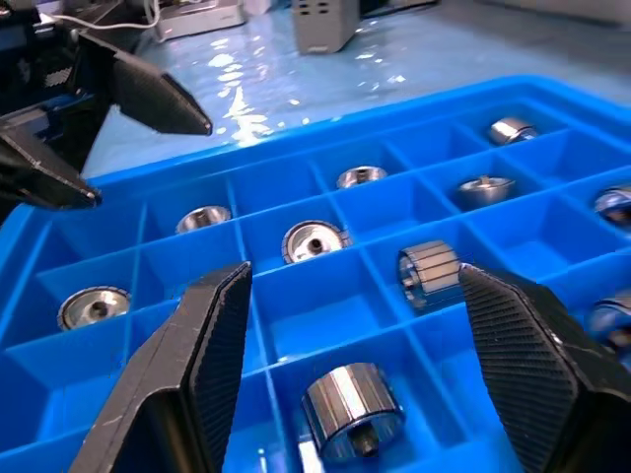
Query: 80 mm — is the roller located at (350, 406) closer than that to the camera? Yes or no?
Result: no
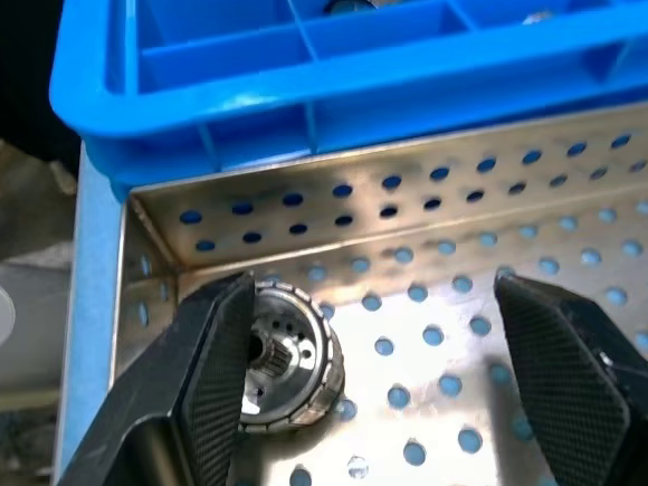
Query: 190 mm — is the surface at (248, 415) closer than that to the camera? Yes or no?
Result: yes
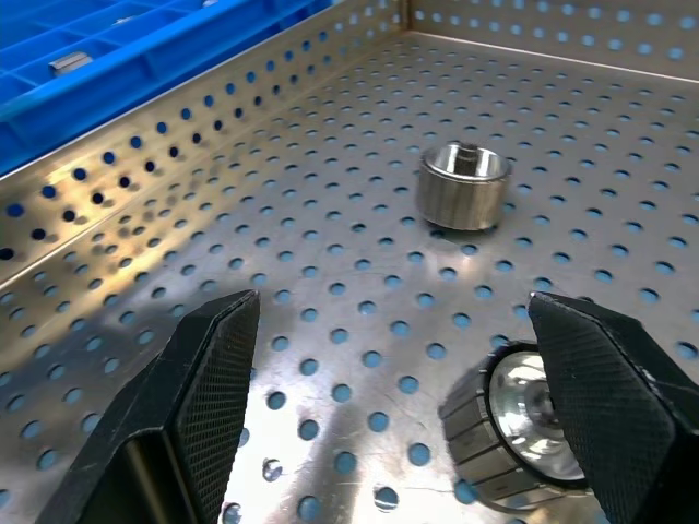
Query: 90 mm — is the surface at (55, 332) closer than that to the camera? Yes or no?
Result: no
